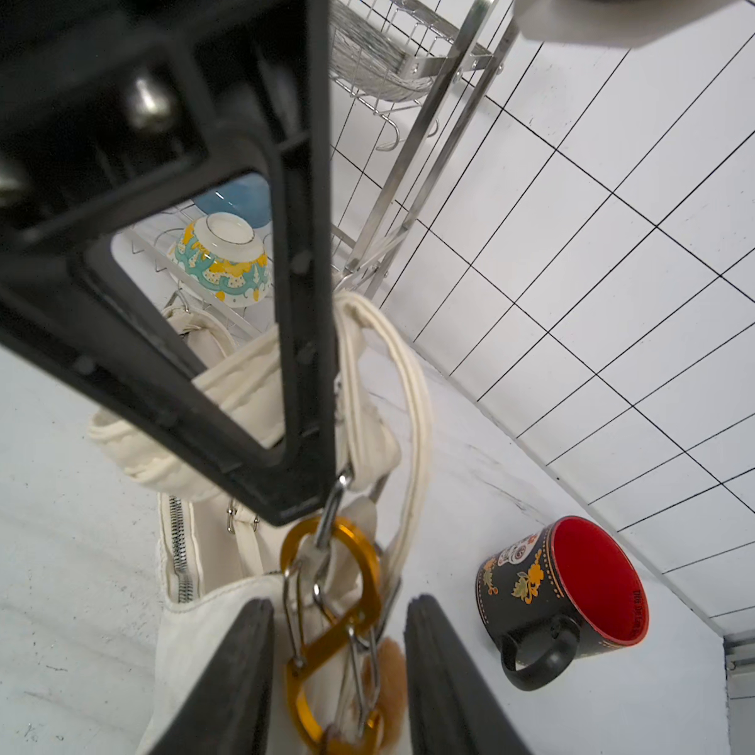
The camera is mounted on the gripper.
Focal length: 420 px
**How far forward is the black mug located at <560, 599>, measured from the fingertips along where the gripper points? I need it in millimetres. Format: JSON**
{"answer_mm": 178}

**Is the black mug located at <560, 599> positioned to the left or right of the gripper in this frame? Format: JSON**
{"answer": "right"}

